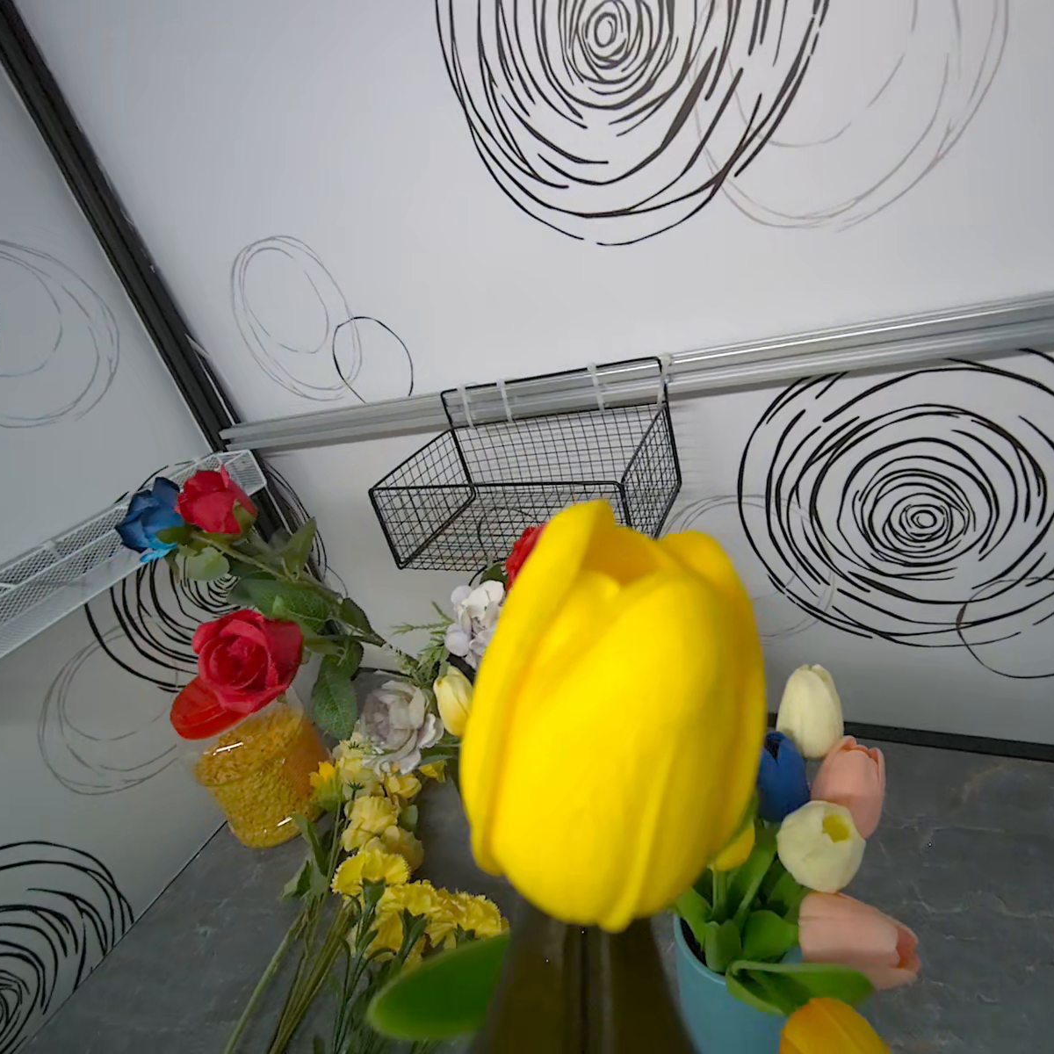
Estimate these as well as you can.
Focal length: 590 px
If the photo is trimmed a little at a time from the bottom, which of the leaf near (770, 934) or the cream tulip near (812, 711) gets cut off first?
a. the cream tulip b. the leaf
b. the leaf
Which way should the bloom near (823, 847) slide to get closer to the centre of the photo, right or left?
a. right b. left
b. left
